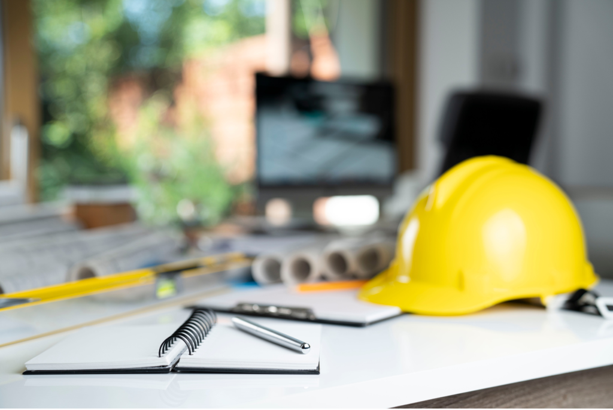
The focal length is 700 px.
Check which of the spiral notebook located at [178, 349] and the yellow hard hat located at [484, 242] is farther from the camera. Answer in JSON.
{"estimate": "yellow hard hat"}
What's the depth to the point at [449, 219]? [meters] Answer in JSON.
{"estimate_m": 0.833}
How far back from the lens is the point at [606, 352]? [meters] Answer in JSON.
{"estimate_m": 0.710}
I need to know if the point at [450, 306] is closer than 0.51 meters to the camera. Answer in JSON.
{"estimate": false}
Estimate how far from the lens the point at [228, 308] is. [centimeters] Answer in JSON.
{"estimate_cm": 80.7}
